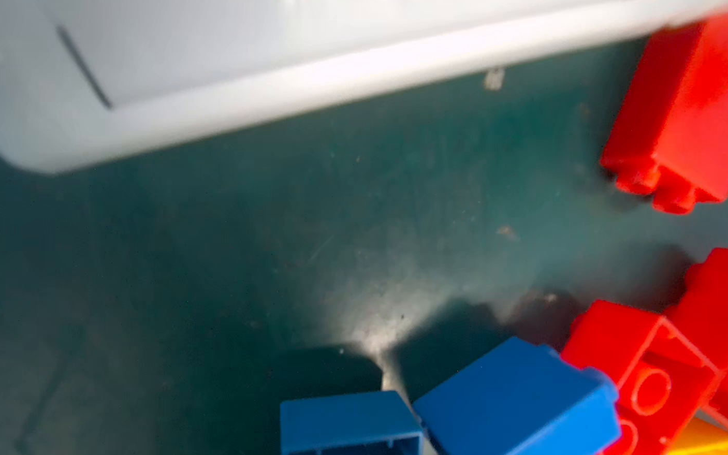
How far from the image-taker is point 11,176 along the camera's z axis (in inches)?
2.77

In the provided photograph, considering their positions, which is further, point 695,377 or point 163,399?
point 695,377

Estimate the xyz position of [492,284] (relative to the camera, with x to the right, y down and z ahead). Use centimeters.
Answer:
(3.8, 1.7, 10.4)

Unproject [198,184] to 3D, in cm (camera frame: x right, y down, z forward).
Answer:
(-3.9, -0.9, 8.0)

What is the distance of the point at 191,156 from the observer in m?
0.079

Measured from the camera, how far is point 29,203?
0.234 feet

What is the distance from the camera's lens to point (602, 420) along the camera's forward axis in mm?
81

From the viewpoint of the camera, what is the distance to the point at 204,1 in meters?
0.042

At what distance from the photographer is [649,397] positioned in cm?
9.9

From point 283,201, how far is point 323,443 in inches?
2.07

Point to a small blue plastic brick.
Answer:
(351, 448)

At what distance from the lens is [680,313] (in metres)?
0.120

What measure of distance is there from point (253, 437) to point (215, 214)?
0.186 feet

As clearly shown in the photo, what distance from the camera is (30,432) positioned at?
0.073 m

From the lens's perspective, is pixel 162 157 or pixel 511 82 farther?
pixel 511 82

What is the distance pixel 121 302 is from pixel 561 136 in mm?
123

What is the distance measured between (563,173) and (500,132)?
24mm

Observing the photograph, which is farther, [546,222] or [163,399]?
[546,222]
